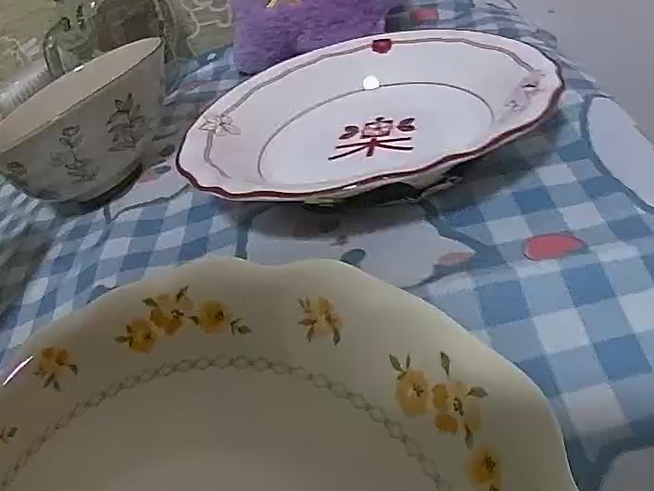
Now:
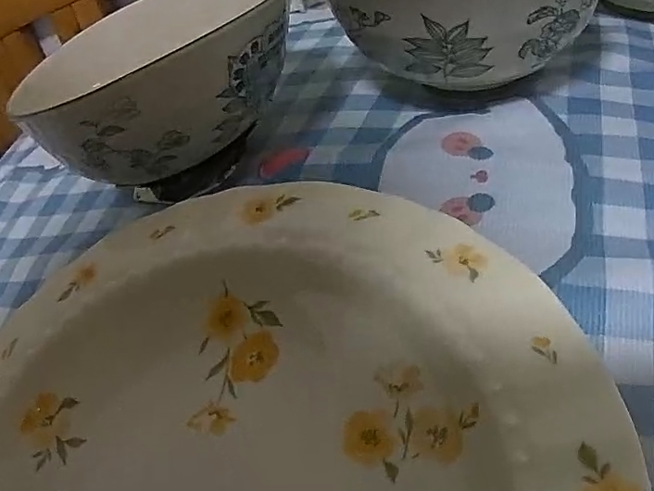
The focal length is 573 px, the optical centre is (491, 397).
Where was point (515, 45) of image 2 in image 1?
out of view
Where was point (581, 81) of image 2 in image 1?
[1, 331]
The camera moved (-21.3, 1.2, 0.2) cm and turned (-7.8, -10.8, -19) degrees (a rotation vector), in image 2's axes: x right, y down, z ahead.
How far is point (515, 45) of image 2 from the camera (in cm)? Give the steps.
Same point in image 1: out of view, so can't triangulate
Estimated depth ≈ 17.7 cm
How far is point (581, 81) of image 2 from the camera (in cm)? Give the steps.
Same point in image 1: (1, 331)
Lens distortion: too large to triangulate
Estimated depth ≈ 22.9 cm
